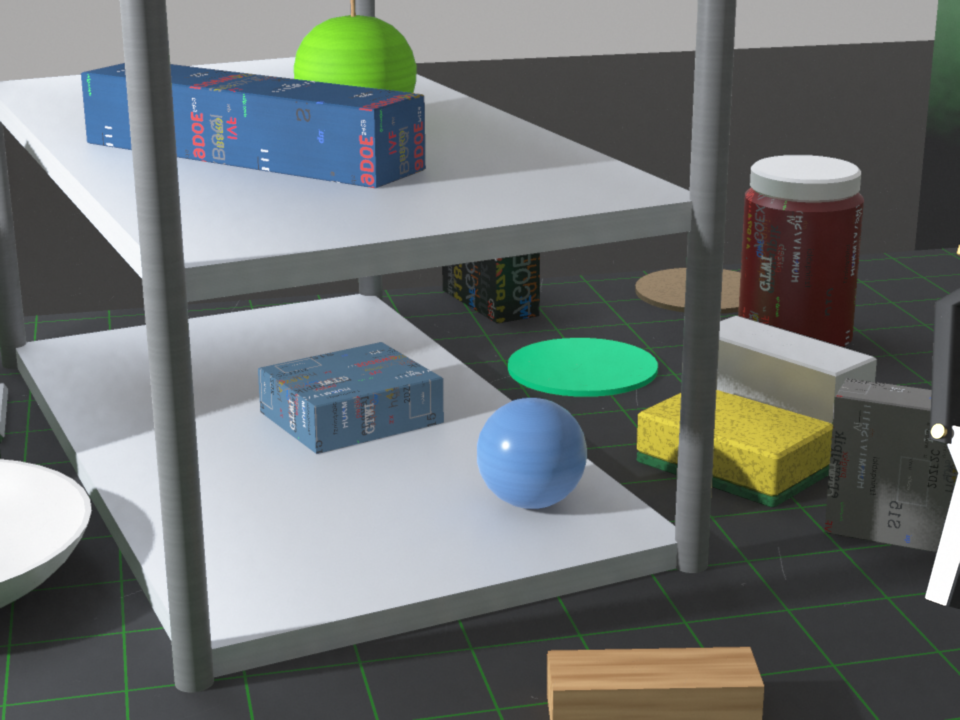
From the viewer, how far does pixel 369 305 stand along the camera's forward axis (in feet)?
3.756

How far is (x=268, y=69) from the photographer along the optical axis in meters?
1.050

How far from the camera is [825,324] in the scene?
1.070 m

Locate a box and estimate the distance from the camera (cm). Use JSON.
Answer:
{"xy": [350, 396], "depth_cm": 90.5}

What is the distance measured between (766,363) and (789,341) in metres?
0.026

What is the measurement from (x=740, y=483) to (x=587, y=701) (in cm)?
24.7

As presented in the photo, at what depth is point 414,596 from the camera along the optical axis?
29.52 inches

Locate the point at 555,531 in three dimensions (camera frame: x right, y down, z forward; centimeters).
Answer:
(3.8, 8.6, 81.2)

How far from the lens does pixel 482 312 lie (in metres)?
1.166

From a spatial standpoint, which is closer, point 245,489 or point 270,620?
point 270,620

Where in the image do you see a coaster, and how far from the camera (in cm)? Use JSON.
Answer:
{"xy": [582, 367], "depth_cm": 105.6}

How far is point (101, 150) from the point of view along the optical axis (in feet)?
2.748

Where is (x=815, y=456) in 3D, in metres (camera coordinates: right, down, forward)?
(0.184, 0.053, 0.888)

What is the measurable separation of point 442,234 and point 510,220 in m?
0.036

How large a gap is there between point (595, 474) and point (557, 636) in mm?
150

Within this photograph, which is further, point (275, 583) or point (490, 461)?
point (490, 461)

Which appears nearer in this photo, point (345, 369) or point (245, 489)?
point (245, 489)

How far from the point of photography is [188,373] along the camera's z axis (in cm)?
65.4

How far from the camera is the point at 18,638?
74.3 centimetres
